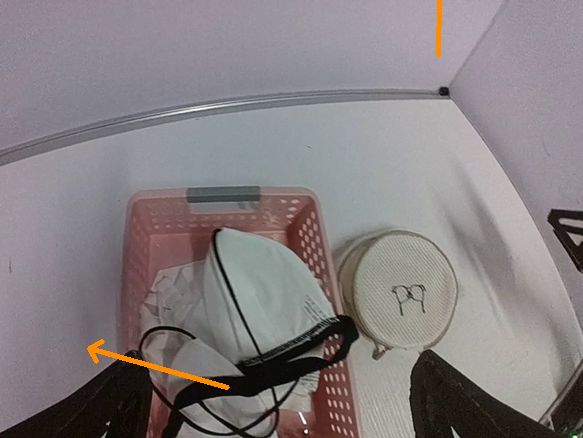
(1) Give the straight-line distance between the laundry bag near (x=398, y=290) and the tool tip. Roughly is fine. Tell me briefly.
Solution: The gap between the jaw tips and the laundry bag near (x=398, y=290) is about 31 cm.
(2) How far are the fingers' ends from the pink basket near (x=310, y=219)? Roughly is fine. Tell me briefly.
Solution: The separation between the fingertips and the pink basket near (x=310, y=219) measures 27 cm.
